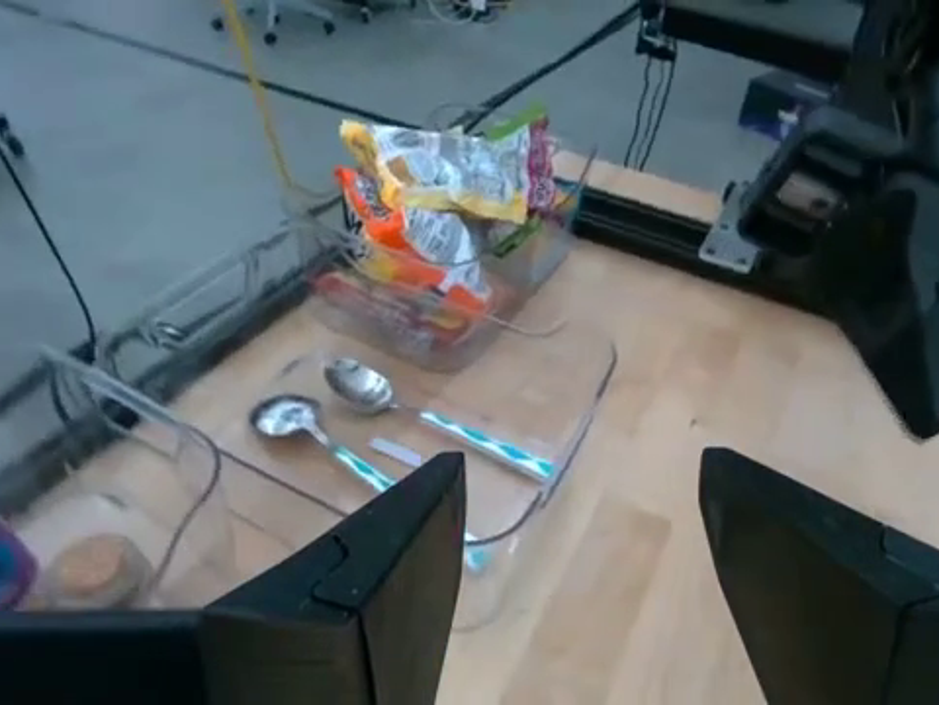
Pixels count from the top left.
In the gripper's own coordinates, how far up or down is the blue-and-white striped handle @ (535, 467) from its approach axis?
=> down by 6.3 inches
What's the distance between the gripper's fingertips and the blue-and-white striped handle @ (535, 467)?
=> 12.7 inches
